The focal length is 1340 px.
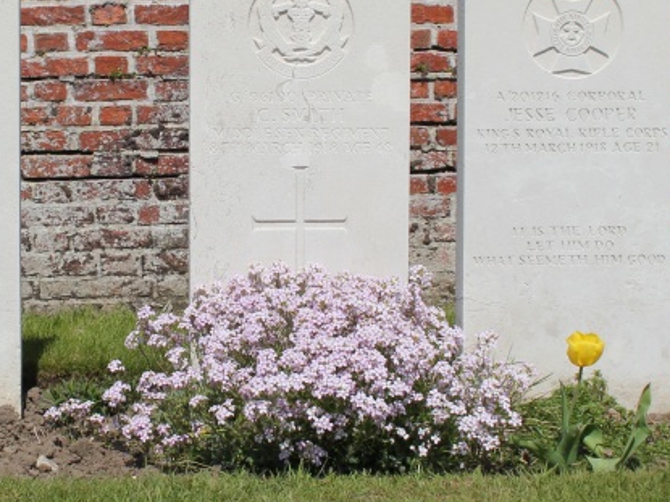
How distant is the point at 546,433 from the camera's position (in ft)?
15.8

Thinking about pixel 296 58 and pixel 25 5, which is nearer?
pixel 296 58

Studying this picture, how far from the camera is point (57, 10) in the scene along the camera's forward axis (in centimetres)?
657

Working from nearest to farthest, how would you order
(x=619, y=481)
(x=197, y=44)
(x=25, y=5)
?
(x=619, y=481), (x=197, y=44), (x=25, y=5)

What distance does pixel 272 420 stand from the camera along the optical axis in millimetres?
4382

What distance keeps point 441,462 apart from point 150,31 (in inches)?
120

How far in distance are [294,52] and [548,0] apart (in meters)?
1.01

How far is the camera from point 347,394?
4.30m

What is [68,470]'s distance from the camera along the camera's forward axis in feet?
15.1

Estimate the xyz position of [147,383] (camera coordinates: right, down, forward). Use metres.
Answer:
(-0.66, 0.46, 4.69)

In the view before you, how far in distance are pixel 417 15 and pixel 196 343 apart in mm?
2766

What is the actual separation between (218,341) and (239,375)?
22 centimetres

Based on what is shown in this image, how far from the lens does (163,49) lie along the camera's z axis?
264 inches

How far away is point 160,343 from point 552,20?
1.99 metres

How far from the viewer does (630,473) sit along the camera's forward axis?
14.5 ft

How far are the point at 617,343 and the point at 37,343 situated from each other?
249 centimetres

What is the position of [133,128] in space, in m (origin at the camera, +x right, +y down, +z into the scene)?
(-1.02, -0.62, 6.73)

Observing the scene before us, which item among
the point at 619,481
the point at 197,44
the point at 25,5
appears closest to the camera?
the point at 619,481

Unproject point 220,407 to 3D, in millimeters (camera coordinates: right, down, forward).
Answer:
(-371, 504, 4353)

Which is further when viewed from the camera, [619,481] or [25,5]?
[25,5]

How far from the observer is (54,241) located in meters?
6.76

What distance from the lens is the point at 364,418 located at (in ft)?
14.4

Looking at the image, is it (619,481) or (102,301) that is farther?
(102,301)
